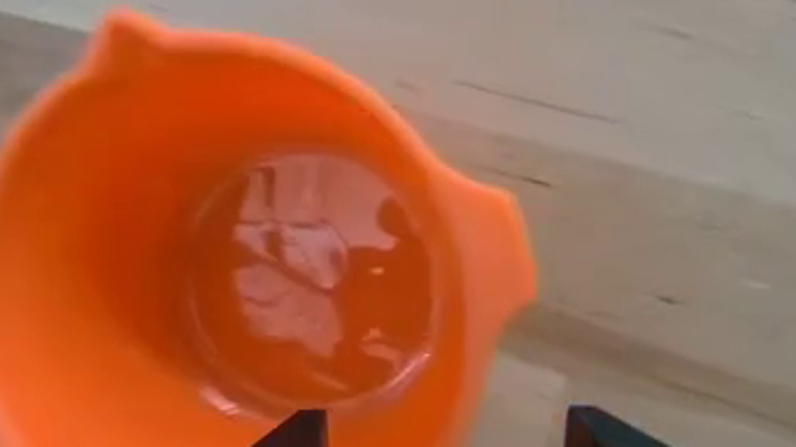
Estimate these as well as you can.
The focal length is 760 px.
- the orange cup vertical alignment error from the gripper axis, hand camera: up by 0.9 centimeters
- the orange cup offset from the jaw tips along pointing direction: 5.9 centimeters
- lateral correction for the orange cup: left by 4.7 centimeters
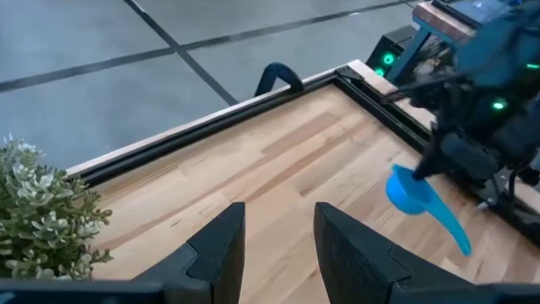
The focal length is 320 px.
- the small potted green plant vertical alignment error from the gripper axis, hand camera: down by 4.1 centimeters
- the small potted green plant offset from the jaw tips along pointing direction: 6.9 centimeters
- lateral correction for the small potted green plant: left by 14.9 centimeters
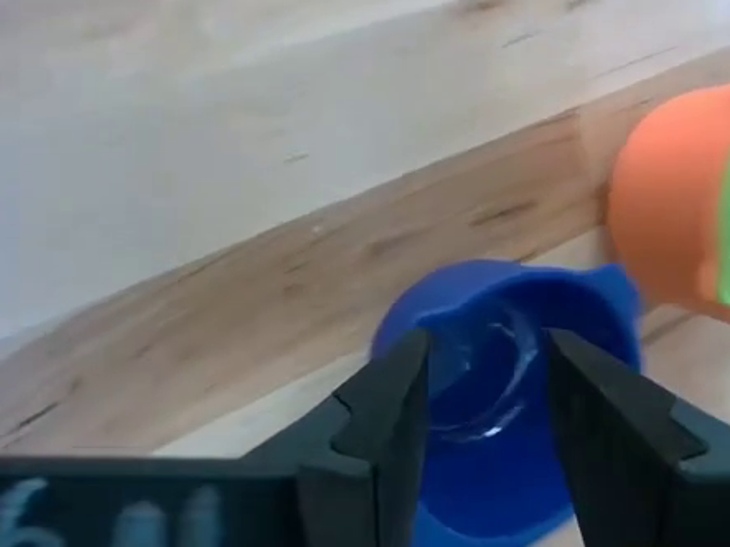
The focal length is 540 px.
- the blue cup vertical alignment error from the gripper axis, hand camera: down by 6.4 centimeters
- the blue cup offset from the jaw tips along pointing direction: 2.7 centimeters
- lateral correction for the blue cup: right by 1.1 centimeters
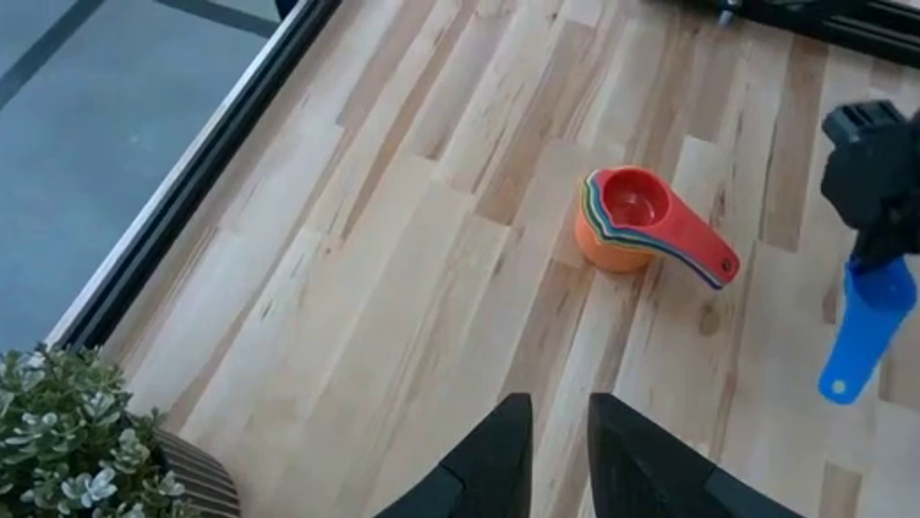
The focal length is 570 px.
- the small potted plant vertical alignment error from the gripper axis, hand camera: down by 8.8 centimeters
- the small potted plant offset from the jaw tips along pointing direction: 11.3 centimeters
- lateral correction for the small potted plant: left by 20.7 centimeters
